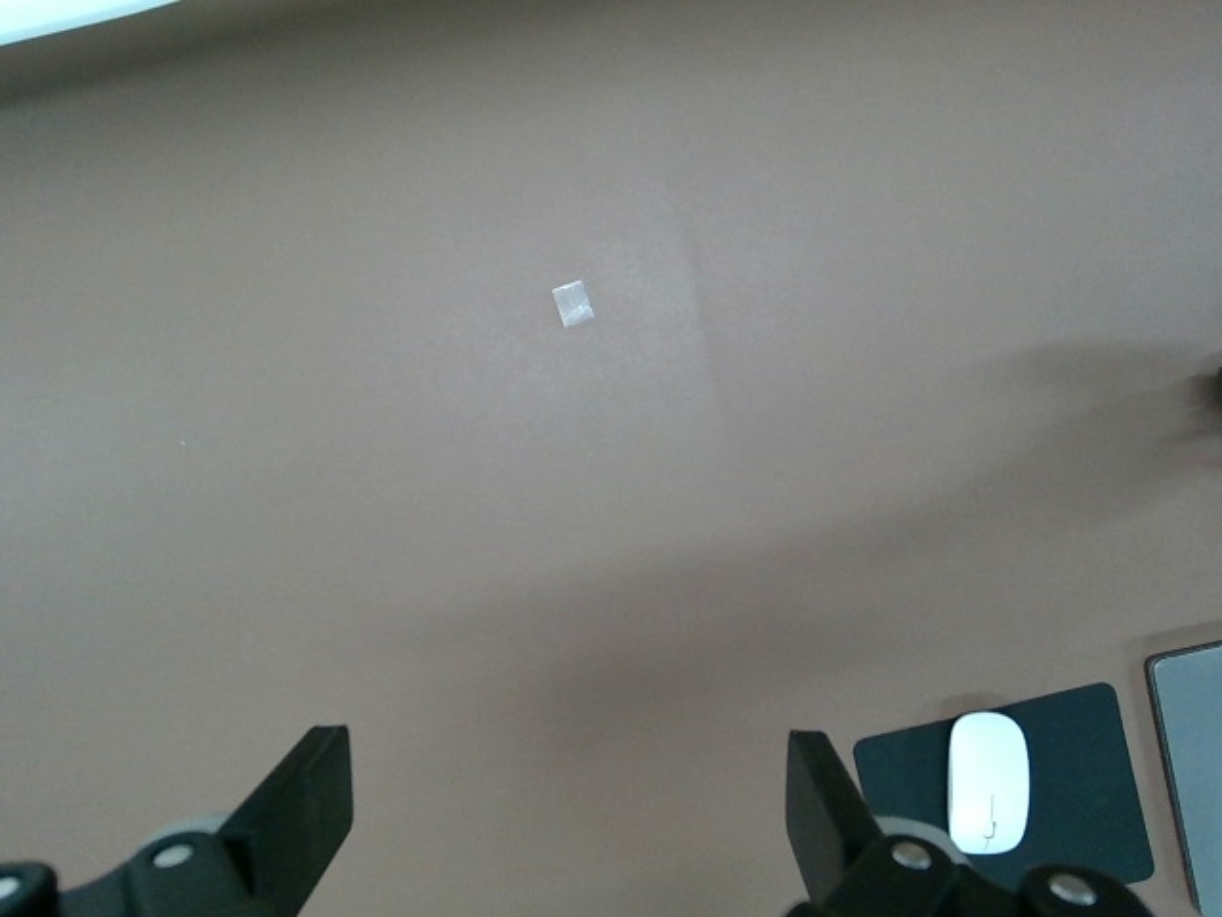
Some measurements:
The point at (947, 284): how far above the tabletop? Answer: 0.0cm.
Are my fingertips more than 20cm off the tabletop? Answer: Yep.
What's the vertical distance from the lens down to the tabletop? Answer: 56.2cm.
